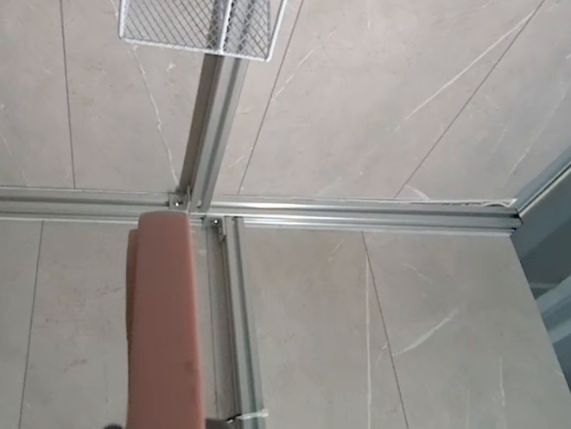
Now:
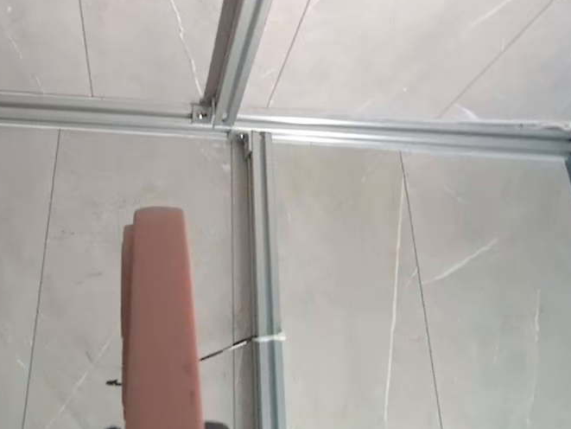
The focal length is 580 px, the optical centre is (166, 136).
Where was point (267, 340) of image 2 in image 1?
[250, 417]
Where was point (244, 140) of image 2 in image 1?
[218, 225]
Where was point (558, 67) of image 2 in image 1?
[491, 148]
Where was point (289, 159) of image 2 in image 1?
[261, 242]
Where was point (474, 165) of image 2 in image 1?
[429, 242]
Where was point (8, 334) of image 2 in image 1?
out of view
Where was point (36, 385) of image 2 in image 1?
out of view
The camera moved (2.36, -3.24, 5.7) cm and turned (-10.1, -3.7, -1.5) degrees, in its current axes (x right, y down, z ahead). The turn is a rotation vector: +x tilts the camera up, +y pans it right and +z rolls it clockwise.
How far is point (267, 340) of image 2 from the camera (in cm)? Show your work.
Same point in image 1: (250, 417)
Lens distortion: small, but non-square pixels can throw off triangulation
Depth: about 71.1 cm
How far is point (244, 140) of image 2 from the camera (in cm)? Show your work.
Same point in image 1: (218, 225)
Lens distortion: small, but non-square pixels can throw off triangulation
Depth: about 84.9 cm
